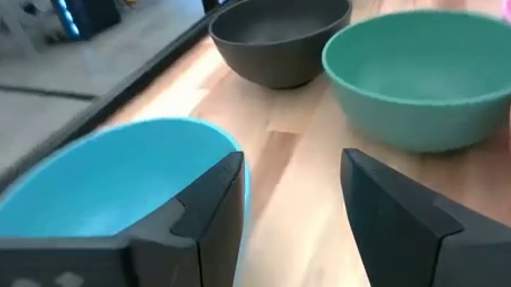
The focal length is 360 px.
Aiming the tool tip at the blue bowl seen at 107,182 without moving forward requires 12 centimetres to the left and 8 centimetres down.
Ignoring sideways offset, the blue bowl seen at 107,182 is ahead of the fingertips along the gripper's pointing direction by 12 centimetres.
